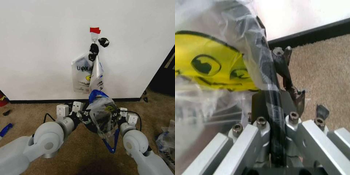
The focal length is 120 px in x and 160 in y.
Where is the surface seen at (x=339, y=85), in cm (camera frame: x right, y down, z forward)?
(24.7, -0.5, 39.4)

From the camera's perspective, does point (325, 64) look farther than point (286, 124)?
Yes

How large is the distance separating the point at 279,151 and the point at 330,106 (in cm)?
34.3

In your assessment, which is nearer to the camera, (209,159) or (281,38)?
(209,159)

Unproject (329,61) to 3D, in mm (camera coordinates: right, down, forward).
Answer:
(235, -68, 430)

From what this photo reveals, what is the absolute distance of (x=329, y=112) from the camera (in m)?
0.368

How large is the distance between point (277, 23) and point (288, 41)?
7.8cm

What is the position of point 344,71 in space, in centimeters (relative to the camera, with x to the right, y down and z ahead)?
(27.1, -4.0, 40.8)

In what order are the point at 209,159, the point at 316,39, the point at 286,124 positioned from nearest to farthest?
the point at 209,159
the point at 286,124
the point at 316,39

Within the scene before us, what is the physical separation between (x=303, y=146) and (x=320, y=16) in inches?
16.29

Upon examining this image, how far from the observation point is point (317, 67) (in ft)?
1.409

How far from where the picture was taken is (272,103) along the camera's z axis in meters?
0.095

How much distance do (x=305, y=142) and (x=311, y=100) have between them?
0.335 m

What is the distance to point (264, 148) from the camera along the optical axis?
0.289 feet

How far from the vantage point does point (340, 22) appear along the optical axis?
426 mm

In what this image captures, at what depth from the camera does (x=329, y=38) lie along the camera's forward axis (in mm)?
459

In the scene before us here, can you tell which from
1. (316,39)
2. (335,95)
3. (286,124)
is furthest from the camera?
(316,39)

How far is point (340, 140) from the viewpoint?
0.073 metres

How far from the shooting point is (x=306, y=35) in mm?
441

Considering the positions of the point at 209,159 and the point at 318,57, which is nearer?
the point at 209,159

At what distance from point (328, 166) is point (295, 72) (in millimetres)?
391

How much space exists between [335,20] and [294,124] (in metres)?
0.444

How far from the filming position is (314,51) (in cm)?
45.3
